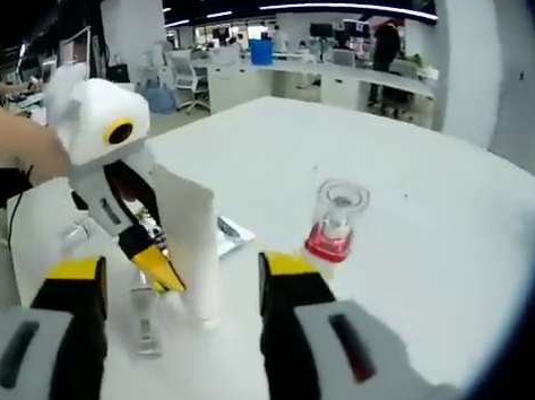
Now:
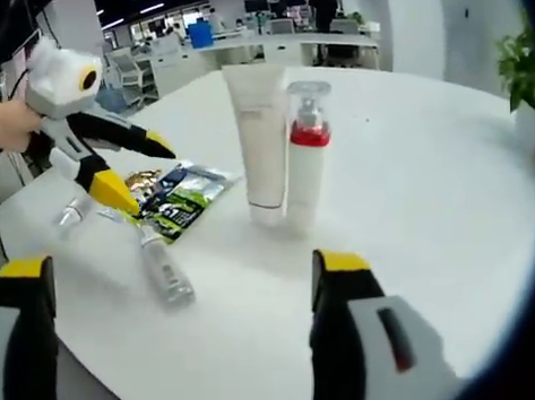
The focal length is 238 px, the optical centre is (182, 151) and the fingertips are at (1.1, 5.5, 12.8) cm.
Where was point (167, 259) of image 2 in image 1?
[149, 314]
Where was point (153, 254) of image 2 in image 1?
[136, 305]
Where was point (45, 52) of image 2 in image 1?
[69, 86]
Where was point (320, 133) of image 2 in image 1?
[339, 249]
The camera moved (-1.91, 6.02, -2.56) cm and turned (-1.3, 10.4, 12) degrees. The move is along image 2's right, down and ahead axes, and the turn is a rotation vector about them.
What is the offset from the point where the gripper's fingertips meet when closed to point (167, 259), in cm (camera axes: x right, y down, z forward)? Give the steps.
Match in image 1: (149, 314)
Lens distortion: too large to triangulate
Depth ~ 22.6 cm
Right of the camera ~ -1.5 cm
Down from the camera ~ 11.2 cm
Offset = (right, down, depth) - fingertips = (-1.5, 11.2, 22.6) - (1.1, 5.5, 12.8) = (-2.6, 5.7, 9.8) cm
Between the fingers? no
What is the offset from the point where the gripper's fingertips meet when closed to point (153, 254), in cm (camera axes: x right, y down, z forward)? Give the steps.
Match in image 1: (136, 305)
Lens distortion: too large to triangulate
Depth ~ 23.9 cm
Right of the camera ~ -3.2 cm
Down from the camera ~ 11.3 cm
Offset = (right, down, depth) - fingertips = (-3.2, 11.3, 23.9) - (1.1, 5.5, 12.8) = (-4.3, 5.8, 11.1) cm
Between the fingers? no
